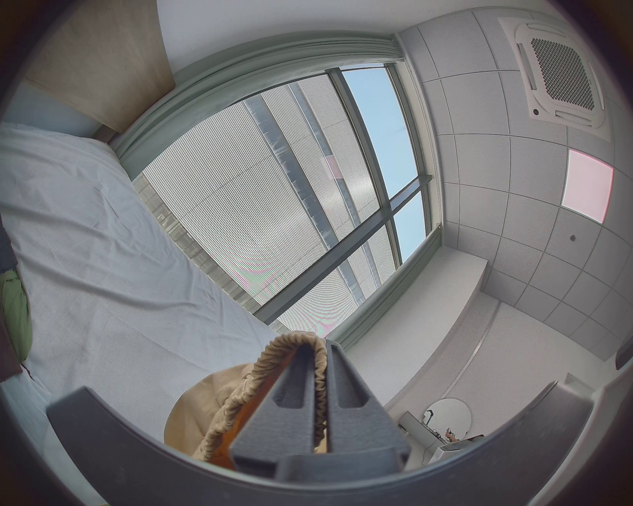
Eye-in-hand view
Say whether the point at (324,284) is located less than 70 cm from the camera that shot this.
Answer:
no
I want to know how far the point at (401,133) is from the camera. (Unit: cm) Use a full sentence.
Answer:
The point at (401,133) appears at a camera distance of 162.8 cm.
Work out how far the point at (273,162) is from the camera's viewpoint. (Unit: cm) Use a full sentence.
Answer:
The range from the camera to the point at (273,162) is 107.7 cm.
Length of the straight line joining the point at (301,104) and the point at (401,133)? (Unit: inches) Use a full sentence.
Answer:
The point at (301,104) and the point at (401,133) sit about 51.7 in from each other.
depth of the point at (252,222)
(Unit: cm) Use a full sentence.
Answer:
The estimated depth of the point at (252,222) from the camera is 113.5 cm.
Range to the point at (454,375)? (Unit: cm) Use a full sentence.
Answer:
Relative to the camera, the point at (454,375) sits at a depth of 155.8 cm.
